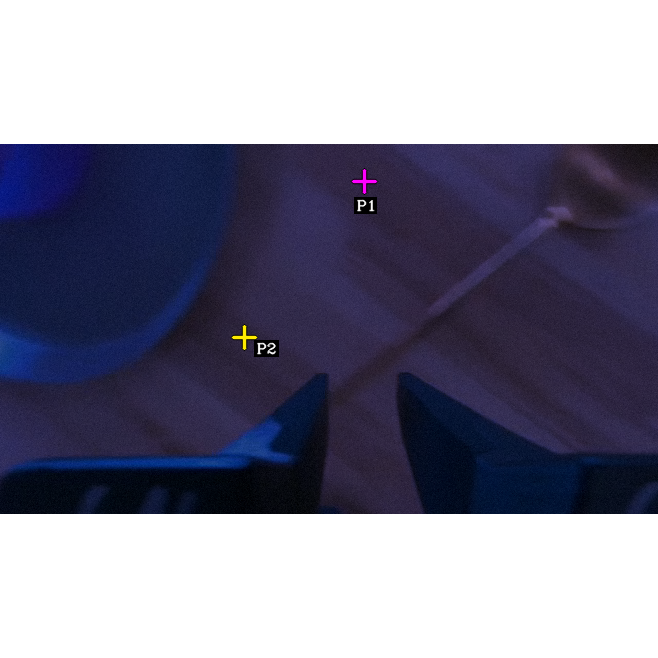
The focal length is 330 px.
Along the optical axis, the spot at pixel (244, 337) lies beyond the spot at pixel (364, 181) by 29 mm.
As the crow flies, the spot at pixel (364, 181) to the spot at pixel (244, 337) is 105 mm.
